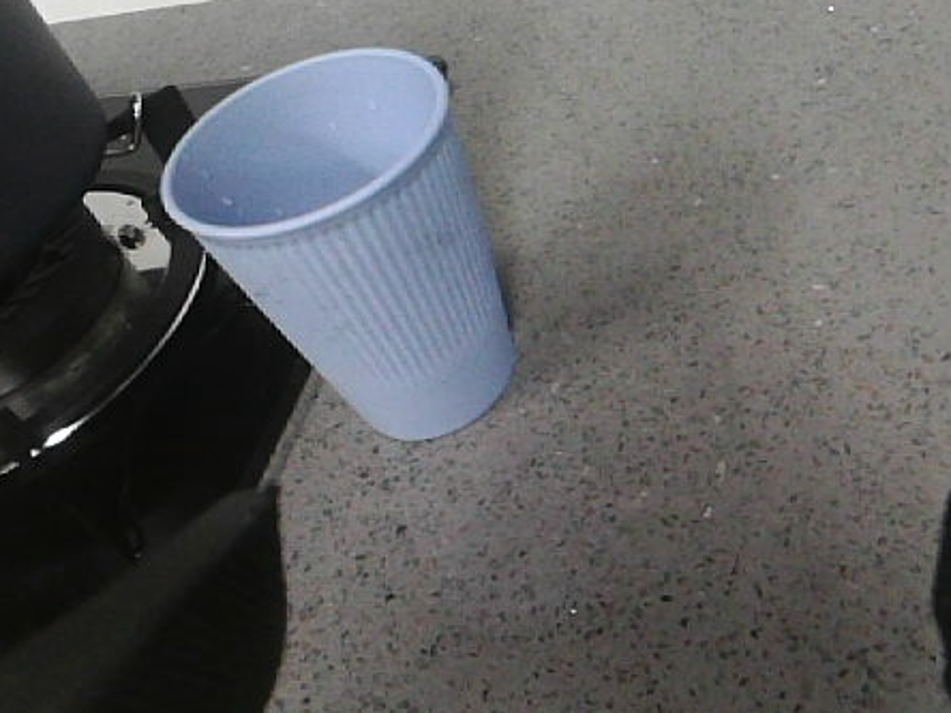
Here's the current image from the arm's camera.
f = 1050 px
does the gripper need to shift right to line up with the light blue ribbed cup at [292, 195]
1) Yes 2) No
2
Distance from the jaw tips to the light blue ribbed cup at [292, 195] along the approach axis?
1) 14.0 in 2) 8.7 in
2
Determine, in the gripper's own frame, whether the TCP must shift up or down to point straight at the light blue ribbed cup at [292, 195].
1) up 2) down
2
